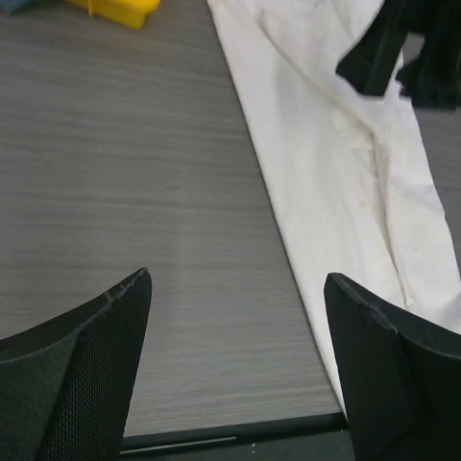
**Given the yellow bin at (130,13), is the cloth at (358,208) left or right of it in the image?**
Right.

**The cloth at (358,208) doesn't move. Which direction in the frame, up or down, does the yellow bin at (130,13) have to travel to reach it?**
Down.

